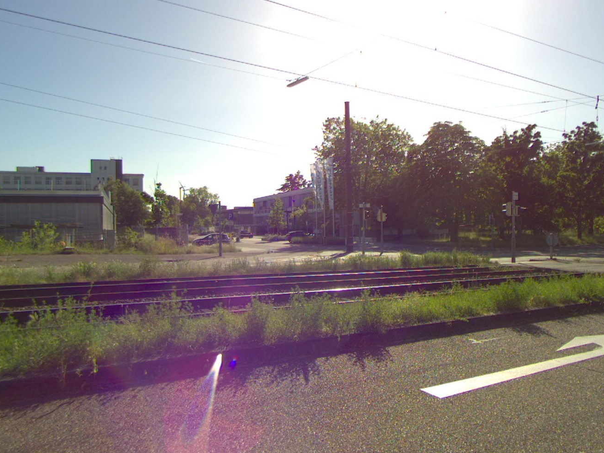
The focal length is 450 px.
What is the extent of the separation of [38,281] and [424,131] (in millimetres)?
45587

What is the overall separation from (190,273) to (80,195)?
3539cm

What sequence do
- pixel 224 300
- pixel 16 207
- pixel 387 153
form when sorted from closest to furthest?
pixel 224 300, pixel 16 207, pixel 387 153

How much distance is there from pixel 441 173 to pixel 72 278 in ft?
137

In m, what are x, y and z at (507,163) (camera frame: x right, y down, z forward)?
(19.94, -5.95, 45.08)

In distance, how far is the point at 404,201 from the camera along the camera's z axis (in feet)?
166

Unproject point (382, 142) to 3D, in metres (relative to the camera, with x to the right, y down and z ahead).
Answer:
(10.89, -11.03, 62.65)

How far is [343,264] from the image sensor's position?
15828 millimetres

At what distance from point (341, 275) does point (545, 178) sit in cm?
4135

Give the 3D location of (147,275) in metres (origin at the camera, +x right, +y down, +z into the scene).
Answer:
(-4.16, 1.24, 11.95)

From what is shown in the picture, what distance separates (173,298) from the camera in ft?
27.4

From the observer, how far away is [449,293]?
26.4ft

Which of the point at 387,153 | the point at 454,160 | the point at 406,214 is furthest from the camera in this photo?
the point at 387,153

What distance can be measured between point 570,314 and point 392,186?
164ft

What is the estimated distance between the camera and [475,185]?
163ft

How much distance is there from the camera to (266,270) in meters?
13.9

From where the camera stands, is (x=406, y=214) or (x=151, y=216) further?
(x=406, y=214)

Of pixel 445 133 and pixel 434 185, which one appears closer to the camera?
pixel 434 185

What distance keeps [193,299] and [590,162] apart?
5816 cm

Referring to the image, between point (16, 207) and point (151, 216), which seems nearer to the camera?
point (151, 216)

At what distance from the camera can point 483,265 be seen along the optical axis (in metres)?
18.4

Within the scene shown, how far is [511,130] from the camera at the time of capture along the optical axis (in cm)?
4748

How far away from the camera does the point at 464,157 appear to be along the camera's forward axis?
47157mm
